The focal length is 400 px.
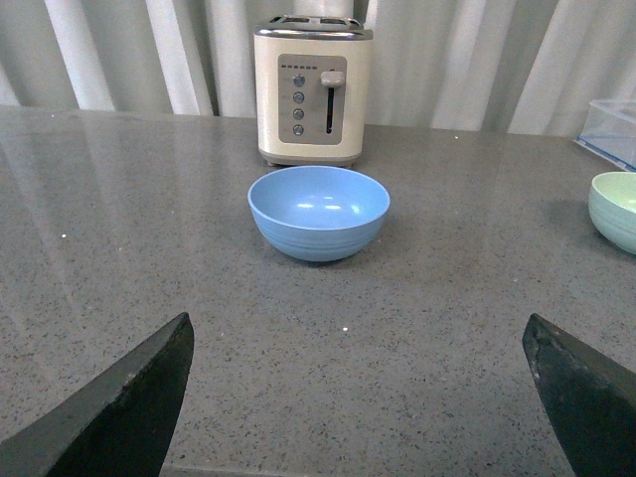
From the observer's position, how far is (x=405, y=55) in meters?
0.71

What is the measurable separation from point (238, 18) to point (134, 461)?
0.76 m

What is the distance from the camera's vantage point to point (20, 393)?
247 mm

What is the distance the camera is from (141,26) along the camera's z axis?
726 millimetres

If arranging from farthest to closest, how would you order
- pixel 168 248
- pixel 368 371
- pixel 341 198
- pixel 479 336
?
pixel 341 198 > pixel 168 248 > pixel 479 336 > pixel 368 371

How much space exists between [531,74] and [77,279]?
0.78m

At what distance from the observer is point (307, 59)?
486mm

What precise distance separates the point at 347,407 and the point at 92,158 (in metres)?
0.54

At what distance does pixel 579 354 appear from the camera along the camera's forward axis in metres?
0.08

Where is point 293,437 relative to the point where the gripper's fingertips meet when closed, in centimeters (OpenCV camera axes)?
(-2.3, 9.1, 12.8)

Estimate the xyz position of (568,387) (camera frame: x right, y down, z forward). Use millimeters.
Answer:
(54, 30, 84)

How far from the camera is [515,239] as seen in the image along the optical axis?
1.408 feet

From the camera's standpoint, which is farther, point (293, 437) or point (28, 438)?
point (293, 437)

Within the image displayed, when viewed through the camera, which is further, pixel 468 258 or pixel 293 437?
pixel 468 258

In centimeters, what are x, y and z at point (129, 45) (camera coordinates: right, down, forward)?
(-35.5, -37.6, 74.2)

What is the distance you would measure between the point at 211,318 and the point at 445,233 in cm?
26.7

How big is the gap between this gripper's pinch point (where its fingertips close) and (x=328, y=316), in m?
0.22

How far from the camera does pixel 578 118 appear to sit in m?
0.75

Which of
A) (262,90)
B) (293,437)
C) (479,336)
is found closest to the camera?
(293,437)

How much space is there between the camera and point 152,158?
0.59 meters

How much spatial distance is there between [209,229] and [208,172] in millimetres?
157

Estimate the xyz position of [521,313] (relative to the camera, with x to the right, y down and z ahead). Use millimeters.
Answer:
(170, 58, 330)

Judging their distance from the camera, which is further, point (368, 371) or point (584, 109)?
point (584, 109)

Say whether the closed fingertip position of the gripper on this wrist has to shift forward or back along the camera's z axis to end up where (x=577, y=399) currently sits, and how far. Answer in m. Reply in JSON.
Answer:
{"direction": "back", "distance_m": 0.020}

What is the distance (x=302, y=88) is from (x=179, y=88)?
14.60 inches

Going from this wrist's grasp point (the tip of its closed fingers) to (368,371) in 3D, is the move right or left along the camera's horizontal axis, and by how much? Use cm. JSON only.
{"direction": "right", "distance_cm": 2.6}

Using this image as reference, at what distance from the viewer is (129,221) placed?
432 millimetres
